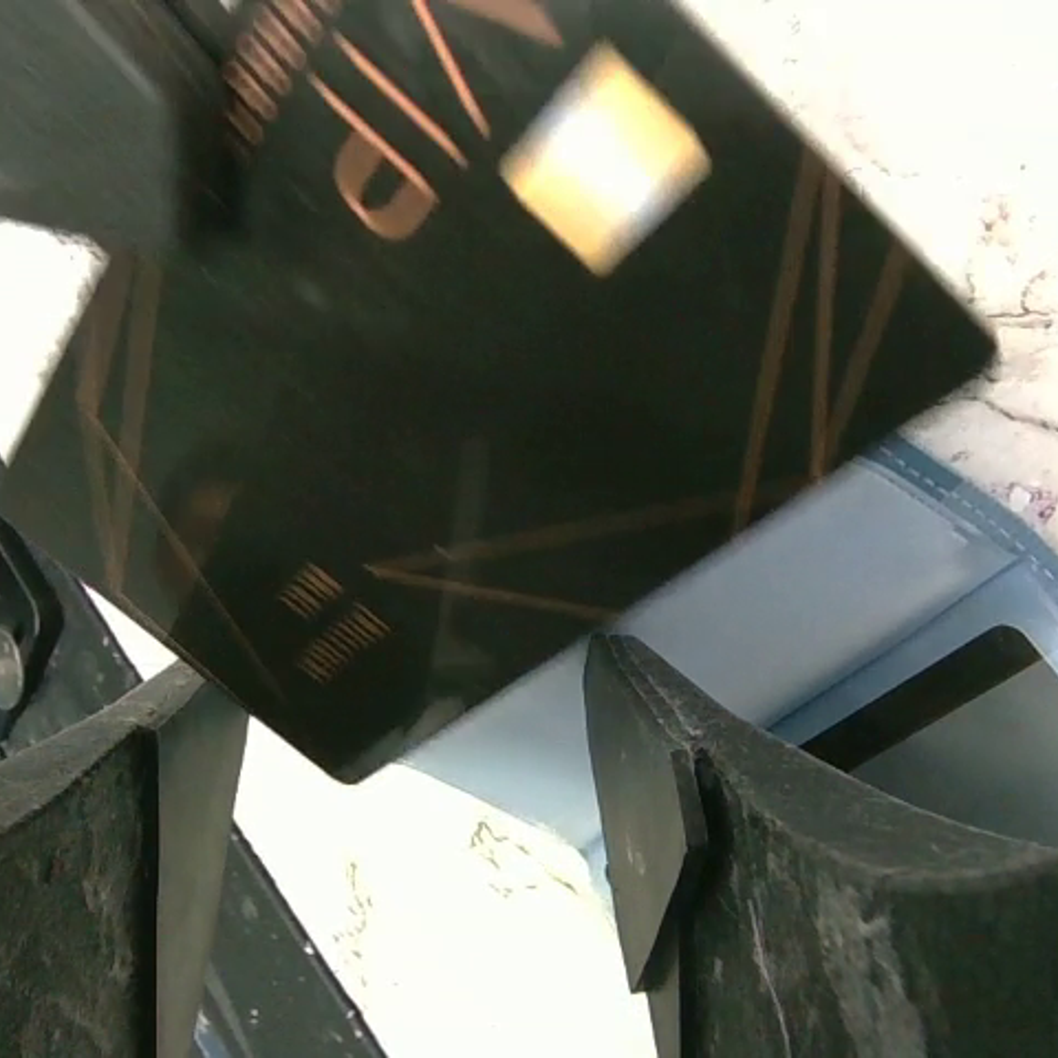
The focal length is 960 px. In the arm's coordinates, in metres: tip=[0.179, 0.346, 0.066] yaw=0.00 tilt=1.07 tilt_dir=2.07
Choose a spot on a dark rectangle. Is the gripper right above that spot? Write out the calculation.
Dark rectangle: at (413, 419)
Going straight down, the gripper lands at: (606, 626)
Gap right in the picture: about 0.050 m (as if seen from straight overhead; perspective puts the point's pixel left of the landing spot)
Gap up in the picture: about 0.028 m
Picture right, in the arm's axes = (cos(yaw), sin(yaw)) = (cos(0.00), sin(0.00)) = (1.000, 0.000)
Picture up, in the arm's axes = (-sin(yaw), cos(yaw)) = (0.000, 1.000)
Move = gap right * picture right + gap up * picture up = 0.050 * (1.000, 0.000) + 0.028 * (0.000, 1.000) = (0.050, 0.028) m
New position = tip + move = (0.179, 0.346) + (0.050, 0.028) = (0.229, 0.374) m
Distance to move = sqrt(0.050^2 + 0.028^2) = 0.057 m
Lined up (within 0.02 m)? 0.057 >= 0.02, so no
